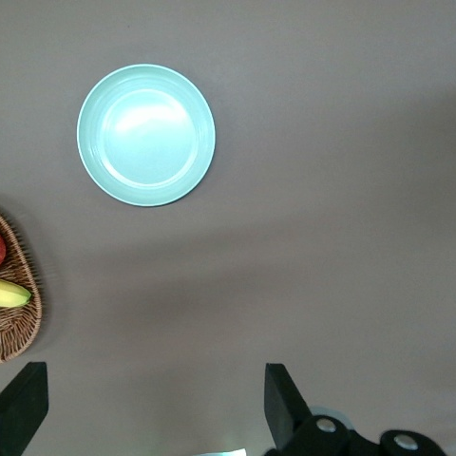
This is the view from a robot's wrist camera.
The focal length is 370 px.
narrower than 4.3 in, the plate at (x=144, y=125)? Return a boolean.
false
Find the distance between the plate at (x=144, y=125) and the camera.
21.3 in
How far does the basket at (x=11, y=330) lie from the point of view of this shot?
23.5 in
